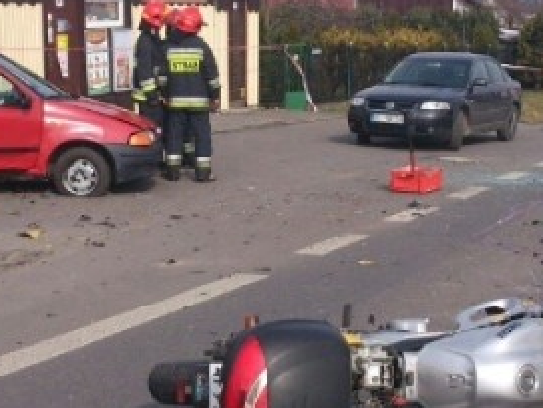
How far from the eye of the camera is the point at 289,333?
472cm

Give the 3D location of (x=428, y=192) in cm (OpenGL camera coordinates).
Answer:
(180, 14, -1538)

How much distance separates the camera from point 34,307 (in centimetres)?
886

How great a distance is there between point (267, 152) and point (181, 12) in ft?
16.2

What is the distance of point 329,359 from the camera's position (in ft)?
15.3

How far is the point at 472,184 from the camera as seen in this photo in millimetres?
16478

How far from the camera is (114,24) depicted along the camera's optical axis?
2457 cm

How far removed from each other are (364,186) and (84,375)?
9359mm

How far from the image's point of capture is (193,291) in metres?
9.33

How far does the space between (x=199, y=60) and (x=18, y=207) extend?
317cm

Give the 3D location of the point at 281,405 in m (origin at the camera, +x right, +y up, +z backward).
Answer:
(0.03, -0.69, -4.54)

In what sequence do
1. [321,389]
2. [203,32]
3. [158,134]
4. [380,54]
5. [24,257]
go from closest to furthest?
[321,389]
[24,257]
[158,134]
[203,32]
[380,54]

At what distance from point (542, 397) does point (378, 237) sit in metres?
6.68

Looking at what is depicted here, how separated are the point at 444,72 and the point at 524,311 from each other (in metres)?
16.6

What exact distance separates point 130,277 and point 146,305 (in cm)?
113

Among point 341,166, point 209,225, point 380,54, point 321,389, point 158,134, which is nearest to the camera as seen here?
point 321,389

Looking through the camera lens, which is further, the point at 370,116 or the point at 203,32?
the point at 203,32

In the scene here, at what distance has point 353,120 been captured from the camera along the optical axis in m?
21.4

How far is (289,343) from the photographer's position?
466cm

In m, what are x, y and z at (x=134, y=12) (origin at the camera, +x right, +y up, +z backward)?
(-2.55, 3.53, -25.23)

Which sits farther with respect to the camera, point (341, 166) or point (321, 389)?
point (341, 166)

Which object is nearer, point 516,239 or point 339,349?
point 339,349

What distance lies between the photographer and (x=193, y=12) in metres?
15.8
